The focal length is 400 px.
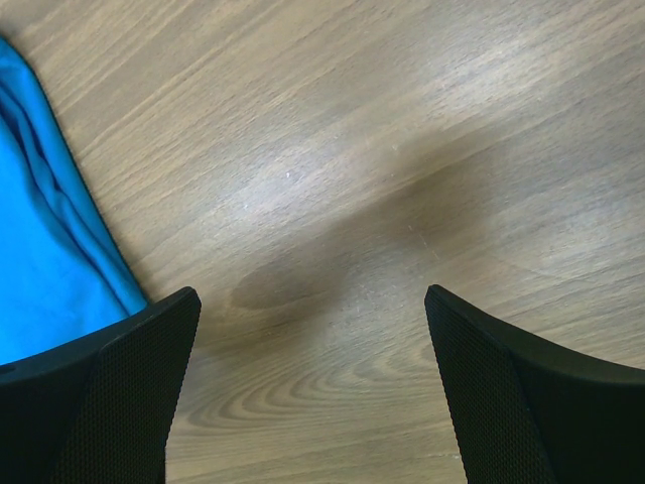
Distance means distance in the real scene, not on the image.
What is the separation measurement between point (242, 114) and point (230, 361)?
154mm

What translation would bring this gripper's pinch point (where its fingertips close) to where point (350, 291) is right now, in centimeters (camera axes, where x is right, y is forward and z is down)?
(1.9, 7.2, 0.7)

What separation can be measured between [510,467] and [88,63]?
0.277 meters

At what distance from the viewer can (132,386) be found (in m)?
0.100

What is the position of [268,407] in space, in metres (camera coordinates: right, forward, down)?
(-0.037, 0.260, 0.107)

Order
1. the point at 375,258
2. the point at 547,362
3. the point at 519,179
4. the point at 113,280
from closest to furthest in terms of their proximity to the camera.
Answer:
the point at 547,362 < the point at 519,179 < the point at 375,258 < the point at 113,280

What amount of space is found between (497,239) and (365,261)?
0.218 ft

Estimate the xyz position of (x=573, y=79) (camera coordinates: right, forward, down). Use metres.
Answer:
(0.105, 0.166, -0.070)

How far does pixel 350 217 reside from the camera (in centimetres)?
21.0

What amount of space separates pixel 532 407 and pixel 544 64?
15.2 cm

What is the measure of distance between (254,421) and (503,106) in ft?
0.785

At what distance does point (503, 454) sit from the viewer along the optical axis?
0.087 meters

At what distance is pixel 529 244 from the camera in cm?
18.8

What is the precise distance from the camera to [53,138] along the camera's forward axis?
24.3 centimetres

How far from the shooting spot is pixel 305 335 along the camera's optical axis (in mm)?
237

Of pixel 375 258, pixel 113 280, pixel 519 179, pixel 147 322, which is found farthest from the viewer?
pixel 113 280

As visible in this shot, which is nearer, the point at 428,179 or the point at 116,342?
the point at 116,342

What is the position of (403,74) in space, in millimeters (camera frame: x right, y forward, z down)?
(37, 184, -79)

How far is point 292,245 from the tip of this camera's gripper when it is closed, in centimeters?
7.8

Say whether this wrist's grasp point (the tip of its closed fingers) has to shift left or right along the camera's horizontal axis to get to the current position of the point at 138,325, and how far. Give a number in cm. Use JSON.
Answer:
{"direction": "left", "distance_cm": 4.5}

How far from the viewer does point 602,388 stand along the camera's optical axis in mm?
56

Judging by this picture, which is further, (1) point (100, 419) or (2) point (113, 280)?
(2) point (113, 280)

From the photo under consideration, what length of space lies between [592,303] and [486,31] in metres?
0.134

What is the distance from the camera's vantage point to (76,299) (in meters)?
0.266

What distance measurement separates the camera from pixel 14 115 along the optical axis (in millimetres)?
238

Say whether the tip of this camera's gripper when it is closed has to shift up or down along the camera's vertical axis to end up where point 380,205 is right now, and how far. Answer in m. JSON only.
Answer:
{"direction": "up", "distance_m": 0.039}
